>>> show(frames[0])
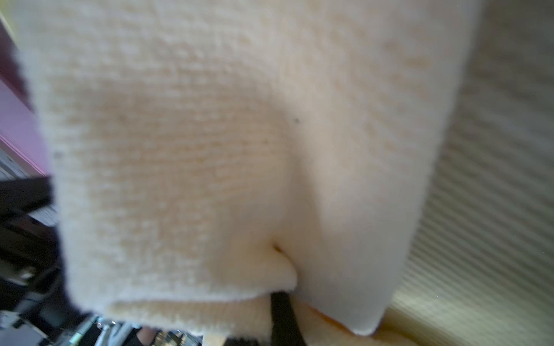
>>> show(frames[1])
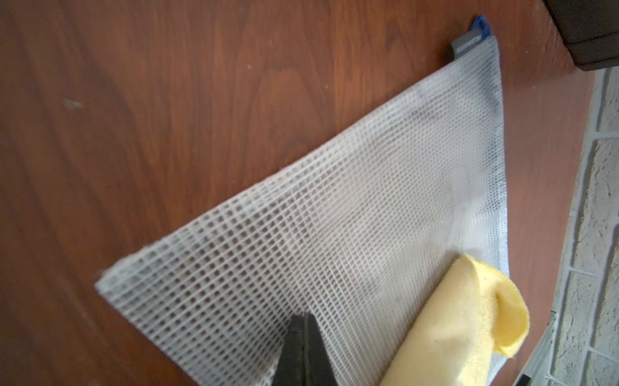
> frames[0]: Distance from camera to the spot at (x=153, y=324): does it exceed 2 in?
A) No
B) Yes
B
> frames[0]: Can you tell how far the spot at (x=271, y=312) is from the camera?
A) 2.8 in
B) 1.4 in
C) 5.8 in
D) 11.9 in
A
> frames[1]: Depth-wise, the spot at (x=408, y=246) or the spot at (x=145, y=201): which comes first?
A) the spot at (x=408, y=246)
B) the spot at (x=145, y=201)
B
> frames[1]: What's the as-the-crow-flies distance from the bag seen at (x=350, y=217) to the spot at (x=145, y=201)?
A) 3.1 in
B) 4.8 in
A
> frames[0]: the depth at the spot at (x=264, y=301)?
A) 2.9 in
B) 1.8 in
A
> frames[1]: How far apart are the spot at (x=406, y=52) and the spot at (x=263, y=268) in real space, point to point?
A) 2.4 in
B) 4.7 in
B
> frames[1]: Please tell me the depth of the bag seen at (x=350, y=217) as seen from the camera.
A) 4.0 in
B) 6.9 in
A
